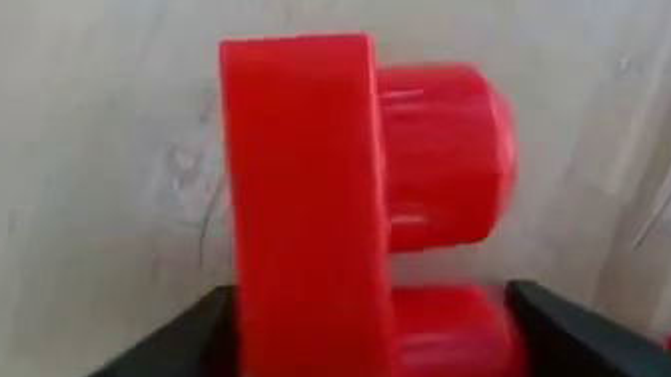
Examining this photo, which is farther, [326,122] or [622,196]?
[622,196]

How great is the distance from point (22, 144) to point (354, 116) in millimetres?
58

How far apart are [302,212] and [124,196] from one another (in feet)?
0.128

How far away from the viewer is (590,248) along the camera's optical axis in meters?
0.106

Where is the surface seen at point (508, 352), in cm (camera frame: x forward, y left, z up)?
(9.0, -2.4, -2.3)

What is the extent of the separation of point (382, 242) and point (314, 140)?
1.5 cm

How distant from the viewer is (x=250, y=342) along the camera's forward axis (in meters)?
0.079

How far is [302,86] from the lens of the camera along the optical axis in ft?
0.260

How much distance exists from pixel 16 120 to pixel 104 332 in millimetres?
37

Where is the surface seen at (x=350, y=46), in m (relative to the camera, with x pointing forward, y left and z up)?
(0.081, -0.002, 0.017)

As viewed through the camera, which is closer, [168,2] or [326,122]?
[326,122]

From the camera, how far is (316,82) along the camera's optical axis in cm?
8.0

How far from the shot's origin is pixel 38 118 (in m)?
0.104

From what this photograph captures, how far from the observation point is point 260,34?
0.340 feet

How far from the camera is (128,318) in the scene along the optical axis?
105mm

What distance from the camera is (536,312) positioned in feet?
0.307

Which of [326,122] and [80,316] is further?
[80,316]

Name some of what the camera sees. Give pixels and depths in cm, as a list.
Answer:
- red block (358, 272): 8.0 cm
